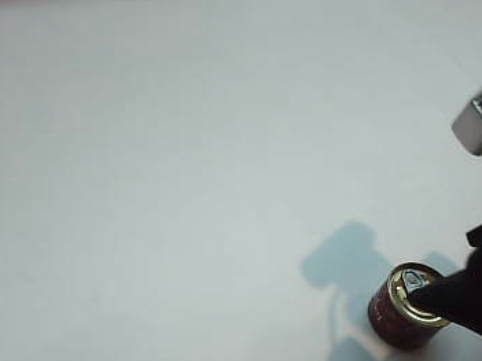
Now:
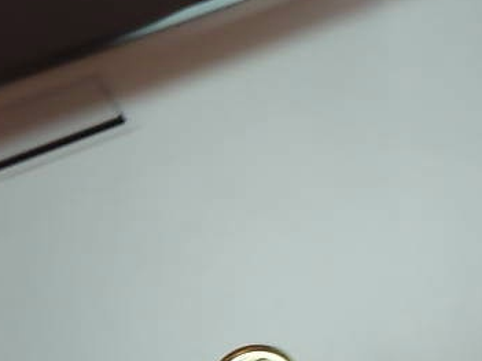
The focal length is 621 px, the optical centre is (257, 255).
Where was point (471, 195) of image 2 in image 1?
[314, 204]
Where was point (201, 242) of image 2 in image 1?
[4, 206]
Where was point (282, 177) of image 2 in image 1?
[115, 144]
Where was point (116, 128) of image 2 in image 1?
out of view
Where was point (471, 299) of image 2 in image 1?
[301, 319]
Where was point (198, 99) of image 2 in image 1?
[22, 23]
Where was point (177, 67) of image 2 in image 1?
out of view
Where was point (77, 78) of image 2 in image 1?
out of view
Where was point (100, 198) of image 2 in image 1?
out of view
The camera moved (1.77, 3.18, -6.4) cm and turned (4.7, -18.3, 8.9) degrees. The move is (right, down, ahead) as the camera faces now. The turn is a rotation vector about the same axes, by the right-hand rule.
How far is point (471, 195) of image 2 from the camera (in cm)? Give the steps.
In image 1: (314, 204)
Lens distortion: small
Without the rotation = (314, 204) rotated by (-4.7, 18.3, -8.9) degrees = (521, 228)
Parallax in x = 521 - 471 = 50 px
Pixels from centre = 521 - 257 = 264 px
Depth = (focal length * move right - pixels from centre * move ahead) / parallax = (621 * 1.77 - 264 * (-6.4)) / 50 = (1099.17 - (-1689.6)) / 50 = 2788.77 / 50 = 55.8 cm
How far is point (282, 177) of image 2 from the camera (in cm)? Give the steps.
In image 1: (115, 144)
Lens distortion: small
Without the rotation = (115, 144) rotated by (-4.7, 18.3, -8.9) degrees = (305, 205)
Parallax in y = 205 - 177 = 28 px
Pixels from centre = 205 - 255 = -50 px
Depth = (focal length * move down - pixels from centre * move ahead) / parallax = (621 * 3.18 - (-50) * (-6.4)) / 28 = (1974.78 - 320) / 28 = 1654.78 / 28 = 59.1 cm
